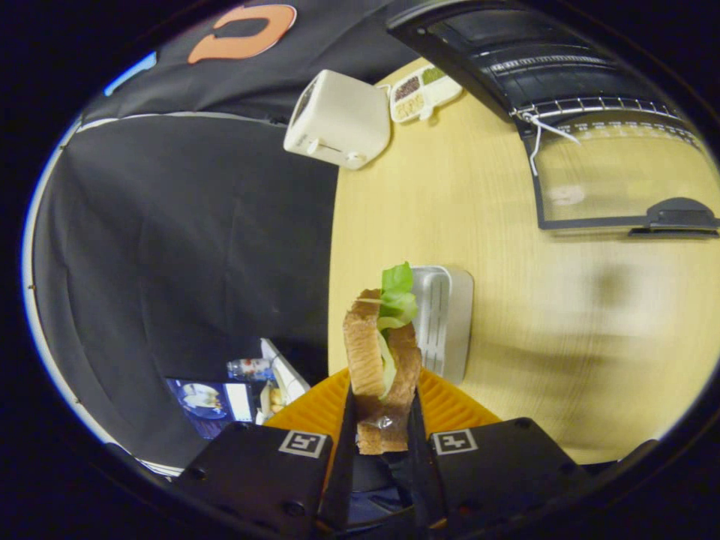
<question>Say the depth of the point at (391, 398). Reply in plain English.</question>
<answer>The camera is separated from the point at (391, 398) by 97 mm.</answer>
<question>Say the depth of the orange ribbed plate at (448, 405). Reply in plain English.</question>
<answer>The camera is separated from the orange ribbed plate at (448, 405) by 81 mm.</answer>
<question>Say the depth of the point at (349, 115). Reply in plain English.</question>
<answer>The camera is separated from the point at (349, 115) by 293 mm.</answer>
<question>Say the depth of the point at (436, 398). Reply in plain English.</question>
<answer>The camera is separated from the point at (436, 398) by 89 mm.</answer>
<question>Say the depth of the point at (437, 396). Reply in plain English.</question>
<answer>The camera is separated from the point at (437, 396) by 91 mm.</answer>
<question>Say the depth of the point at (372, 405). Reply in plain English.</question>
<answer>The camera is separated from the point at (372, 405) by 96 mm.</answer>
